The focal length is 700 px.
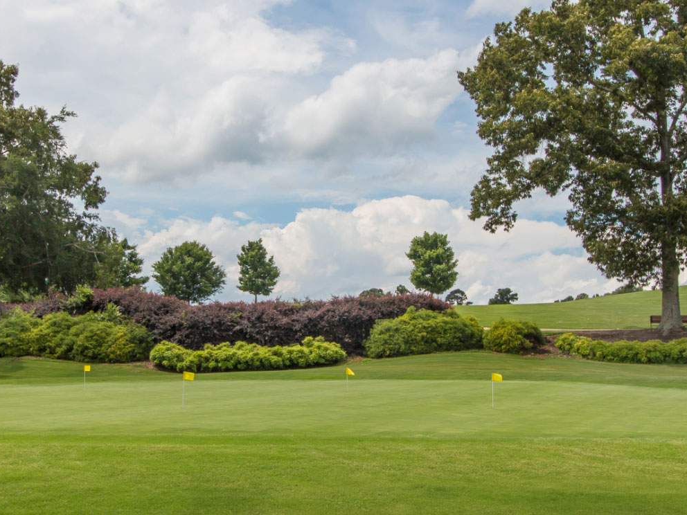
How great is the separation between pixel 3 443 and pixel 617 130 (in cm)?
2856

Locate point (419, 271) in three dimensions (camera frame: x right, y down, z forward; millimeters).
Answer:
(6171, 1201, 59950)

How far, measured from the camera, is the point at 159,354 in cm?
2203

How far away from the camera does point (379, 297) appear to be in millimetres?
27429

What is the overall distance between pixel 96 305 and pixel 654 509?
2393cm

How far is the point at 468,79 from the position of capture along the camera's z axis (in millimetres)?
32194

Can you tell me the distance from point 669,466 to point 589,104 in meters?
24.7

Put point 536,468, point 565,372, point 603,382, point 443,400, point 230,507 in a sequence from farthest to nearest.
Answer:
point 565,372
point 603,382
point 443,400
point 536,468
point 230,507

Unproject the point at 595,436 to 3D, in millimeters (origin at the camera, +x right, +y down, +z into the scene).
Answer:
(2631, 1891, 7749)

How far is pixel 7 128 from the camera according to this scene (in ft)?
113

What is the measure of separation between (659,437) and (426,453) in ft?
9.17

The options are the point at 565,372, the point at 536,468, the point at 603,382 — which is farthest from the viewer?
the point at 565,372

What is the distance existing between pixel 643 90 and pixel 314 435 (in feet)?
85.8

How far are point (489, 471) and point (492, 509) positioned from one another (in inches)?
41.3

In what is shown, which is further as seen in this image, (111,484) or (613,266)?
(613,266)

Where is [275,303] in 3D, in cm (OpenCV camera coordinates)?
(-263, 175, 2651)

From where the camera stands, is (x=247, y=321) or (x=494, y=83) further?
(x=494, y=83)

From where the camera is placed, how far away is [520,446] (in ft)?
22.7

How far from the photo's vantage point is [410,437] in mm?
7333

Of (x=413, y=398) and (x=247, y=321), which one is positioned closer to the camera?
(x=413, y=398)

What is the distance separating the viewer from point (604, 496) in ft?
17.4

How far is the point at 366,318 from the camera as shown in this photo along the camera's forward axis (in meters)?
26.4

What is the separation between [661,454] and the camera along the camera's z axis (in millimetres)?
6757
